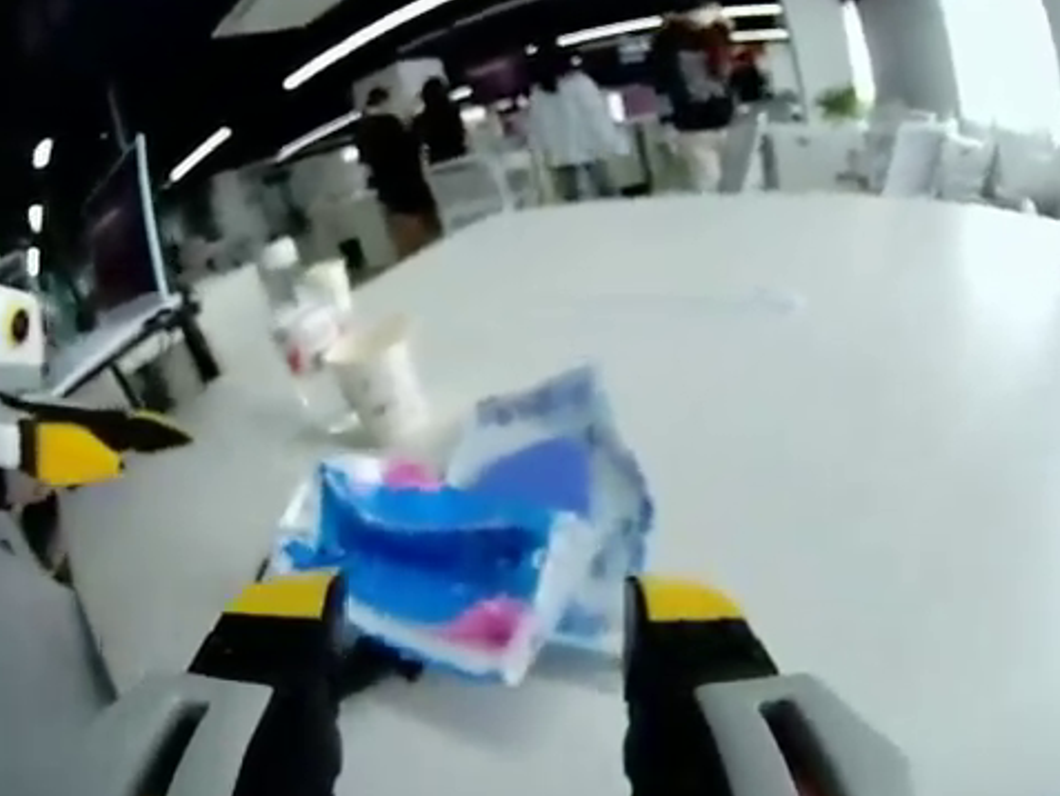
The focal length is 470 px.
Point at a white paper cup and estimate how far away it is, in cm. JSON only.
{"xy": [374, 372], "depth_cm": 34.5}
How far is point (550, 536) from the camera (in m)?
0.178
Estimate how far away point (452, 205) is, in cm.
284.4
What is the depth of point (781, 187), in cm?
237.1
